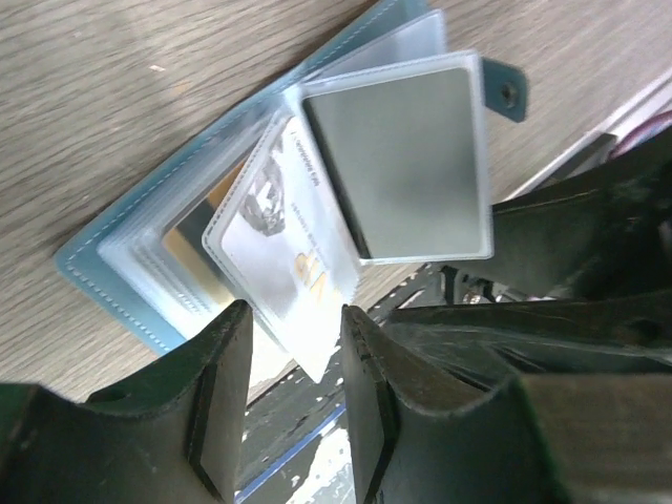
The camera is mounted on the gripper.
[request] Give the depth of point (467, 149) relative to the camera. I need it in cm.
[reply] Around 15.2 cm
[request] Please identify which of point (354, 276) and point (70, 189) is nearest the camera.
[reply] Point (70, 189)
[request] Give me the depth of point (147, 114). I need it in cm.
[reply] Around 12.6 cm
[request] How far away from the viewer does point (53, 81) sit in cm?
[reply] Around 10.7 cm
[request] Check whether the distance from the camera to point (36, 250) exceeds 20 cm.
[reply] No
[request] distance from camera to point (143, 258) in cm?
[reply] Around 12.9 cm
